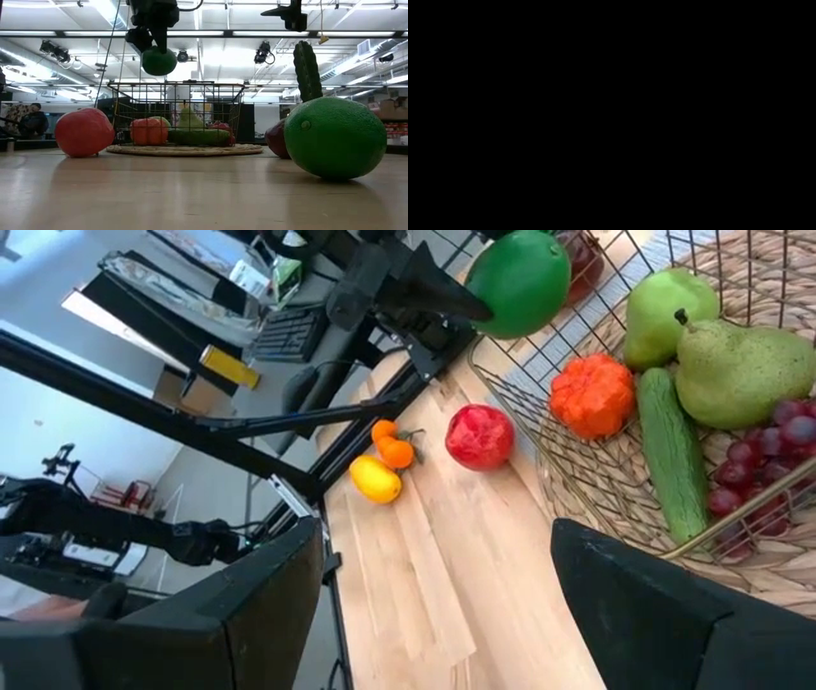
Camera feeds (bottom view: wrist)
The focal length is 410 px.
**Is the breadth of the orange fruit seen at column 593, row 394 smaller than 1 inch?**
no

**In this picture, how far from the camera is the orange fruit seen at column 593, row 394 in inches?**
14.8 inches

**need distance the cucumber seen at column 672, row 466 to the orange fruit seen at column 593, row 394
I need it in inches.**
3.7 inches

